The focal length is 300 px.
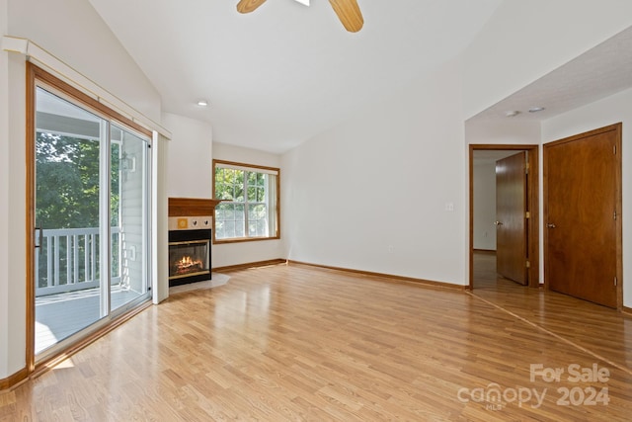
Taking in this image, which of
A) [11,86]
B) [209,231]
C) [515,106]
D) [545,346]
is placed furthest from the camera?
[209,231]

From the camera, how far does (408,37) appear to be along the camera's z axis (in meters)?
3.62

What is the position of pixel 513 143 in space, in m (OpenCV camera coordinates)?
(2.89, -0.99, 4.36)

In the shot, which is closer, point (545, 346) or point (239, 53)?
point (545, 346)

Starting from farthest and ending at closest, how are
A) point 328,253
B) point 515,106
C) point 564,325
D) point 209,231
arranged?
1. point 328,253
2. point 209,231
3. point 515,106
4. point 564,325

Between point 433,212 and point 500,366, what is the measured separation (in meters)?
2.72

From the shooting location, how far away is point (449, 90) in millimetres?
4375

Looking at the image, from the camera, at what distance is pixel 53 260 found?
2676 millimetres

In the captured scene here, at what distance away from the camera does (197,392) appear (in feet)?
6.07

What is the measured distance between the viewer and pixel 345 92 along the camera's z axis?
4.71 m

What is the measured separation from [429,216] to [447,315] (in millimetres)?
1768

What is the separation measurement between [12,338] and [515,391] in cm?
319

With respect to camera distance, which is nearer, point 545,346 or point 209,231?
point 545,346

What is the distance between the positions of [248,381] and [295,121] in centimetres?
447

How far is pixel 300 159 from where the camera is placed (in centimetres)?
659

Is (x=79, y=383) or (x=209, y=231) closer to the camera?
(x=79, y=383)

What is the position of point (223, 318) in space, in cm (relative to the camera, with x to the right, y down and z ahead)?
(-100, 116, 321)

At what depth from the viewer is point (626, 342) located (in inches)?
100

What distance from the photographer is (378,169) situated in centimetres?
523

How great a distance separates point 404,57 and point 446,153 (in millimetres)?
1495

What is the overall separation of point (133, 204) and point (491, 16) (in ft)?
16.1

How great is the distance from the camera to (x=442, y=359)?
89.5 inches

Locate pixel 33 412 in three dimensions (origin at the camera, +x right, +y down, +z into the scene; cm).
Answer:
(-159, 113, 167)
